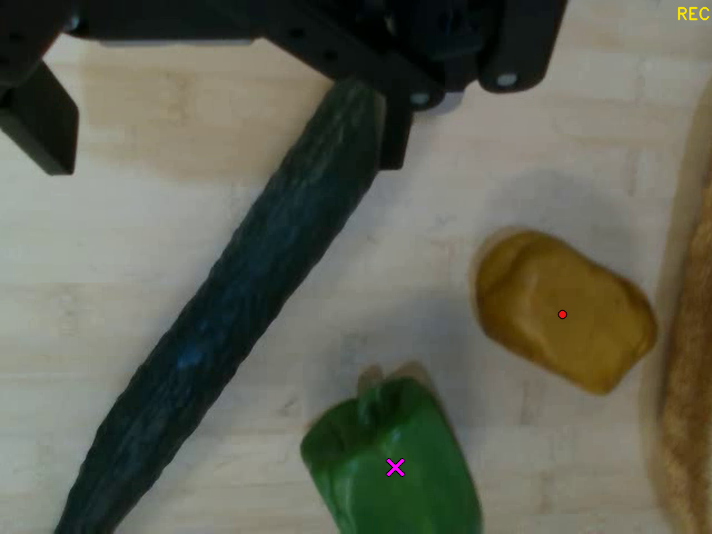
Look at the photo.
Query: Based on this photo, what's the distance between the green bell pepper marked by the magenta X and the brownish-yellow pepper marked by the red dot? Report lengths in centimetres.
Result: Around 10.3 centimetres.
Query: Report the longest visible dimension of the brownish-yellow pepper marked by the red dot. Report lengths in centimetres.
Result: Around 8.8 centimetres.
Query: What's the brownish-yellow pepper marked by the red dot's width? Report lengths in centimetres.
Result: Around 5.5 centimetres.
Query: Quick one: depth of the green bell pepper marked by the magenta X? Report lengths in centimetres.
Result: Around 28.1 centimetres.
